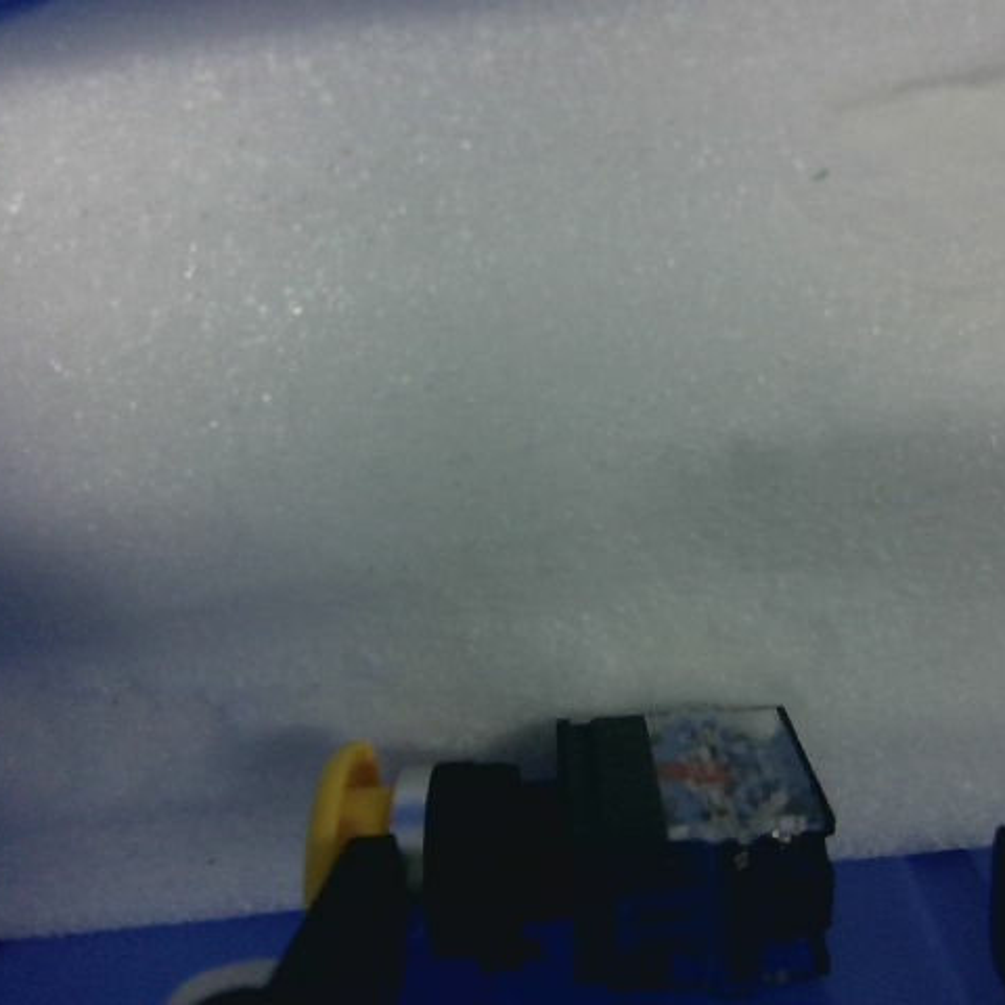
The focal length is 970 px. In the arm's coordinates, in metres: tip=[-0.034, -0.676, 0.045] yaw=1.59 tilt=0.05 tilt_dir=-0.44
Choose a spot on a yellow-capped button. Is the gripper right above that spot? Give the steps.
Yellow-capped button: pixel (608, 849)
Going straight down, the gripper lands at: (688, 854)
Offset right in the picture: about -0.012 m
Offset up in the picture: about 0.012 m
Picture right, in the arm's axes = (cos(yaw), sin(yaw)) = (cos(1.59), sin(1.59)) = (-0.019, 1.000)
Picture up, in the arm's axes = (-sin(yaw), cos(yaw)) = (-1.000, -0.019)
Move = offset right * picture right + offset up * picture up = -0.012 * (-0.019, 1.000) + 0.012 * (-1.000, -0.019) = (-0.012, -0.012) m
Goal = tip + move = (-0.034, -0.676) + (-0.012, -0.012) = (-0.046, -0.688) m
Length of the move = sqrt((-0.012)^2 + (-0.012)^2) = 0.017 m
Lined up (within 0.02 m)? 0.017 < 0.02, so yes
